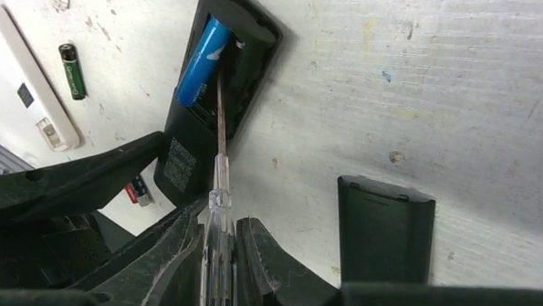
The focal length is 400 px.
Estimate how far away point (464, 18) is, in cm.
10.9
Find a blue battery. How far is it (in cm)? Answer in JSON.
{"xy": [214, 36], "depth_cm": 15.8}
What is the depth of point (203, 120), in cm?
19.4
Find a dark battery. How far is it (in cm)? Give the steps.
Position in the image: (67, 49)
Endpoints: (66, 44), (81, 99)
Size in the image = √((81 - 66)² + (99 - 44)²) = 57 px
Real size ≈ 4.2 cm
Distance from the camera = focal length · real size / size in the image = 400 · 4.2 / 57 = 29.5 cm
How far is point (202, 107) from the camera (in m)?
0.191
